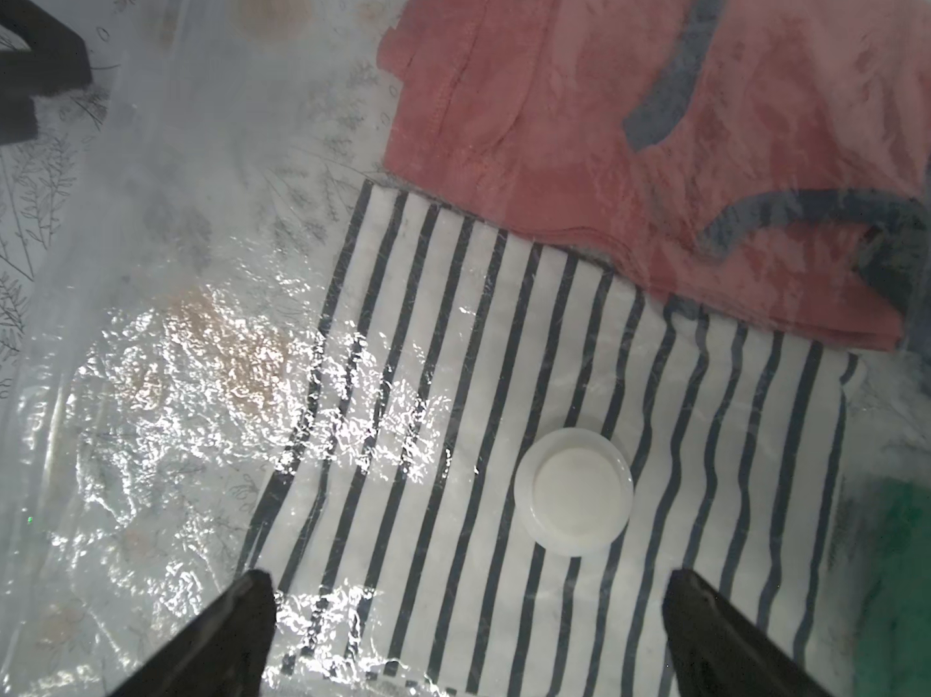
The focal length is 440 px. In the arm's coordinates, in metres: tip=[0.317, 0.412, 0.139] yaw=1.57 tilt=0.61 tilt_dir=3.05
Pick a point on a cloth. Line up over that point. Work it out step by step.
Cloth: at (490, 341)
Spot straight below the gripper: (456, 496)
Gap right in the image ≈ 0.016 m
Gap up in the image ≈ 0.071 m
Image right, in the arm's axes = (cos(yaw), sin(yaw)) = (cos(1.57), sin(1.57)) = (0.001, 1.000)
Image up, in the arm's axes = (-sin(yaw), cos(yaw)) = (-1.000, 0.001)
Move = gap right × image right + gap up × image up = 0.016 × (0.001, 1.000) + 0.071 × (-1.000, 0.001) = (-0.071, 0.016) m
Target = tip + move = (0.317, 0.412) + (-0.071, 0.016) = (0.246, 0.428) m
Distance to move = √((-0.071)² + 0.016²) = 0.073 m
Lined up already (within 0.02 m)? 0.073 ≥ 0.02, so no
